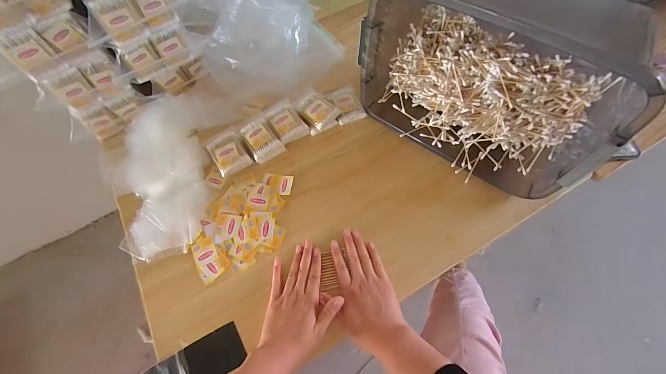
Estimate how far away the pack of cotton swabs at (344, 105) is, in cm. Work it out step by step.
Opposite edges: (338, 89), (353, 121)
Physical size ≈ 7.3 cm
Apparent size = sqrt((353 - 338)^2 + (121 - 89)^2) = 35 px
Focal length ≈ 290 px
Distance = focal length * physical size / apparent size = 290 * 7.3 / 35 = 60.5 cm
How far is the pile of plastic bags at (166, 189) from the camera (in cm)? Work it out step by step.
Opposite edges: (163, 98), (161, 253)
Physical size ≈ 28.6 cm
Apparent size = sqrt((163 - 161)^2 + (253 - 98)^2) = 155 px
Distance = focal length * physical size / apparent size = 290 * 28.6 / 155 = 53.5 cm
